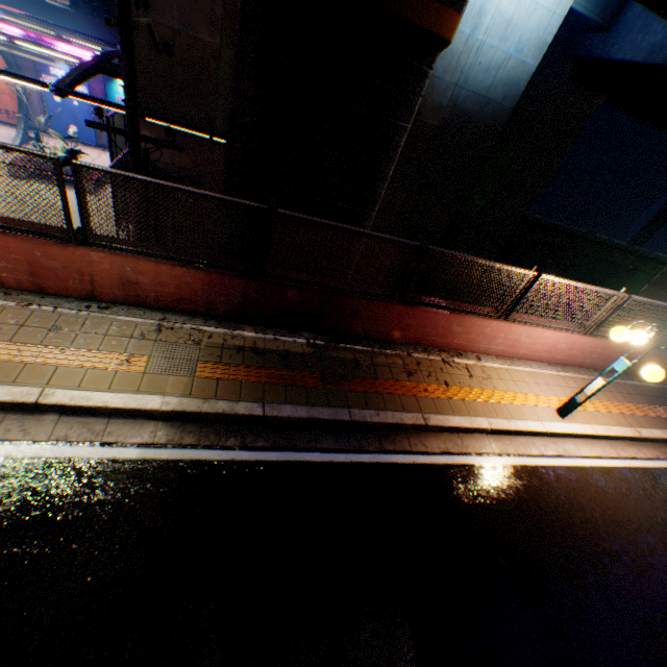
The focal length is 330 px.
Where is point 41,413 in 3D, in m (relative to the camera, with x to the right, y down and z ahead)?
(-3.66, 1.00, 4.18)

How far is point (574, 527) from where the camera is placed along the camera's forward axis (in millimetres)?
5348

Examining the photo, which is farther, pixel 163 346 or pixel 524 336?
pixel 524 336

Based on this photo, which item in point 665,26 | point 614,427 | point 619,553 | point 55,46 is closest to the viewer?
point 619,553

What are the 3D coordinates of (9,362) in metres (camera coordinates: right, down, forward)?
(-4.21, 0.37, 4.34)

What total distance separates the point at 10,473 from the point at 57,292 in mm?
2822

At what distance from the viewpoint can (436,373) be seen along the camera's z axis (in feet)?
22.4

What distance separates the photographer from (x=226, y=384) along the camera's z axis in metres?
5.10

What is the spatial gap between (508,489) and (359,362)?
3.25 m

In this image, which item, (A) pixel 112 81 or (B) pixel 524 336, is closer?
(B) pixel 524 336

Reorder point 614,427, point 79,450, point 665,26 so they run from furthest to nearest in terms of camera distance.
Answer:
1. point 665,26
2. point 614,427
3. point 79,450

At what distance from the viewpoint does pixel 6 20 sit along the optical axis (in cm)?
1415

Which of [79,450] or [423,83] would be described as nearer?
[79,450]

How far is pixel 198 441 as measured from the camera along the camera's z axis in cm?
453

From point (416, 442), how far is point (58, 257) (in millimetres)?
6212

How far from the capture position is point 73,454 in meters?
3.97

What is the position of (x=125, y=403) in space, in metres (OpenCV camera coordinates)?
(-2.74, 0.93, 4.39)

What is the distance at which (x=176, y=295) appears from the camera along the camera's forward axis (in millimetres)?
5586

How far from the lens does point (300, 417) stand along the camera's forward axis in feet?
16.6

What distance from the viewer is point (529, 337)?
760cm

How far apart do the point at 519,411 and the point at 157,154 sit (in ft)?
52.2

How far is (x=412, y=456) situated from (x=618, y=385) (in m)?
7.10

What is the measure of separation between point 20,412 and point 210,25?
13667 mm
